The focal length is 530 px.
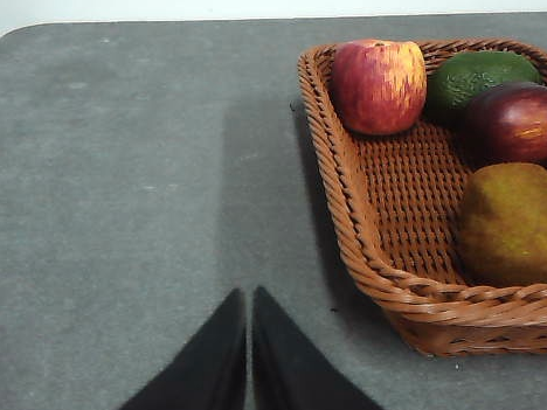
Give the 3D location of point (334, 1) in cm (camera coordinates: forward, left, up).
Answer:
(69.7, -8.1, 27.0)

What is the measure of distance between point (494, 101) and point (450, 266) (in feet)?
0.402

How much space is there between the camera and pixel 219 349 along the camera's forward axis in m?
0.094

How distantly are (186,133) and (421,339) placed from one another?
266 mm

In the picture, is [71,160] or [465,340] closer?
[465,340]

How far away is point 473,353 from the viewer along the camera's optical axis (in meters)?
0.252

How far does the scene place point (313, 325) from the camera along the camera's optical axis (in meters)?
0.274

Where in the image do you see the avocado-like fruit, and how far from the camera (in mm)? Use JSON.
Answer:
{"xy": [478, 78], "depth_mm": 386}

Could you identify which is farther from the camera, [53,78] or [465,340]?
[53,78]

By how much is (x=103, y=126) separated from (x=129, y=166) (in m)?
0.074

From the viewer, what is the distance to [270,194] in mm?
368

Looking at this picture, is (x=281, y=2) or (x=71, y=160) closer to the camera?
(x=71, y=160)

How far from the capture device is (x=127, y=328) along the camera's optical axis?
0.886 ft

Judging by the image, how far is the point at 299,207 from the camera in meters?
0.355

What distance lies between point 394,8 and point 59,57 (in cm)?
43.5

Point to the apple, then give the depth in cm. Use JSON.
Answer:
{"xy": [378, 85], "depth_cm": 37.0}

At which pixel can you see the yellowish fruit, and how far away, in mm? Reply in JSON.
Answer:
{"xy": [519, 222], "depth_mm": 257}

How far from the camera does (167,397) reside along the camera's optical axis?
79mm

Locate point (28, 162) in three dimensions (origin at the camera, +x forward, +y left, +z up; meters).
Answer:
(0.399, 0.187, 0.032)

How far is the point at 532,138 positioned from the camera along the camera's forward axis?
0.335 m
